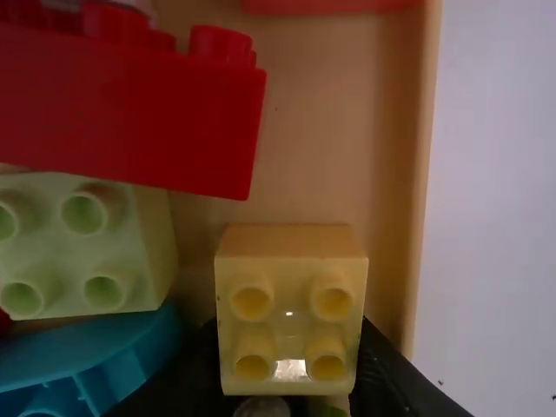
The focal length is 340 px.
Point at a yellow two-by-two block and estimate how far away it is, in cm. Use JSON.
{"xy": [292, 280], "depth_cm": 7.0}
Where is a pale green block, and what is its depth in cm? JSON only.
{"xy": [88, 243], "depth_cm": 6.7}
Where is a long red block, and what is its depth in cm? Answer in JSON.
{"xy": [101, 102], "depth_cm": 4.8}
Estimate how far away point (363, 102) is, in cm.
7.8
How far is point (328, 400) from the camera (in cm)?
9.8
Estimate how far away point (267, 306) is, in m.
0.070
